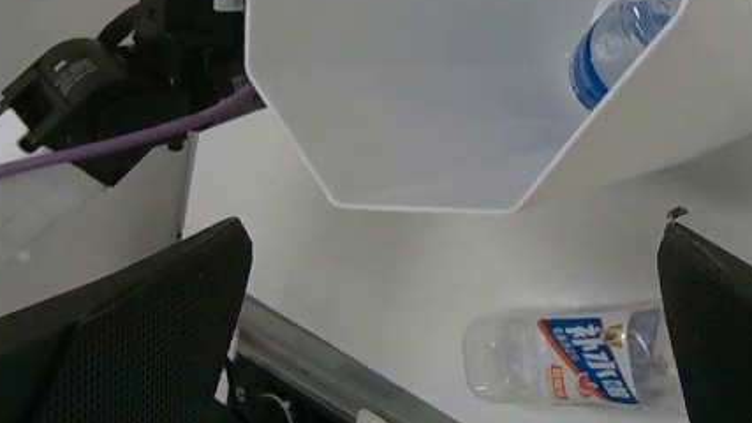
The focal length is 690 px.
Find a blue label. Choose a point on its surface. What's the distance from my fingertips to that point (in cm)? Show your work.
Where the fingertips would meet: pixel (451, 230), depth ~ 14.9 cm
Blue label: pixel (576, 341), depth ~ 46.3 cm
Forward = object depth - fingertip depth = 46.3 - 14.9 = 31.4 cm
Right of the fingertips ~ 7.0 cm
Down from the fingertips ~ 10.9 cm
Distance = sqrt(forward**2 + right**2 + down**2) = sqrt(31.4**2 + 7.0**2 + 10.9**2) = 34.0 cm
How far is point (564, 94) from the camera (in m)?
0.516
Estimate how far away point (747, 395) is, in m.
0.099
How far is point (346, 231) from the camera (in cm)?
69.4
